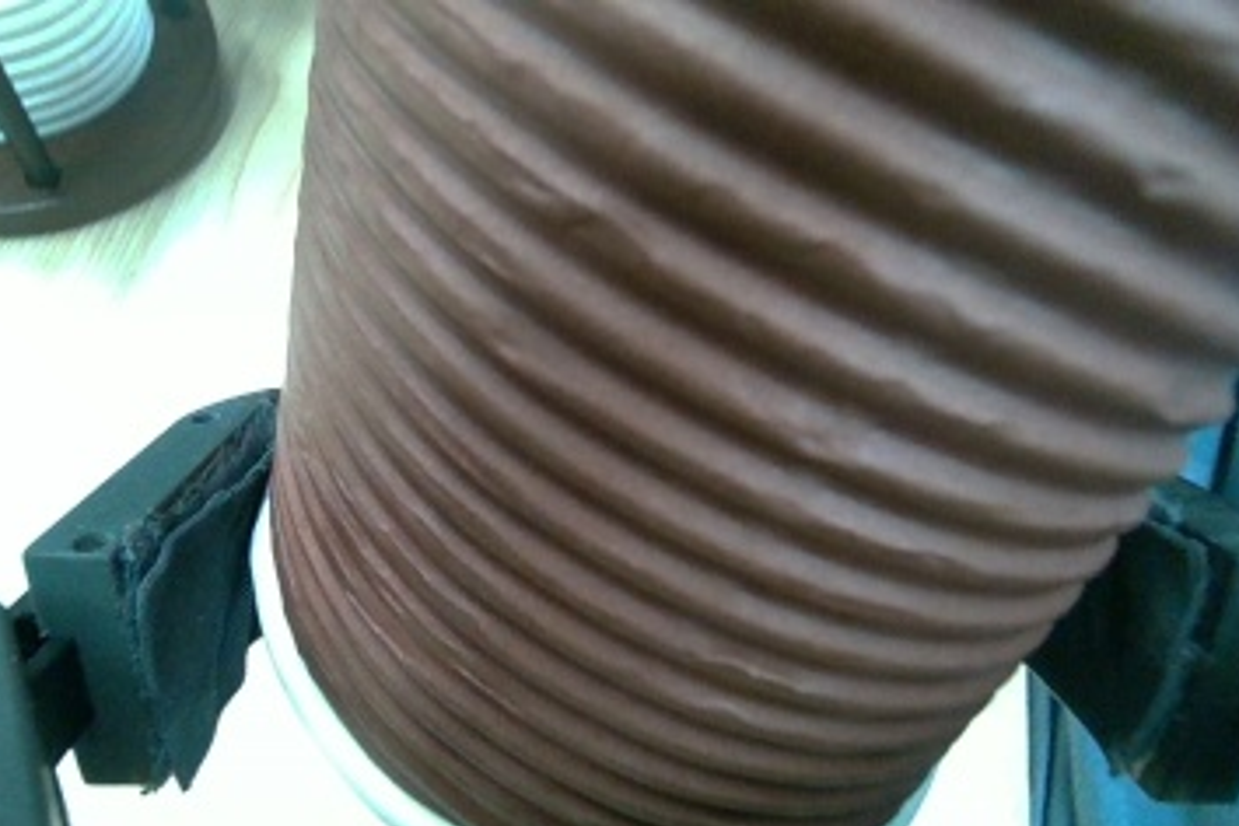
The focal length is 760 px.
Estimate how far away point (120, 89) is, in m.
0.20
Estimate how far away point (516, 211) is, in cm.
4.3
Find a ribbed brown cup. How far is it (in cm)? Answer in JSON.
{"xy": [785, 288], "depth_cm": 4.1}
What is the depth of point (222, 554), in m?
0.08
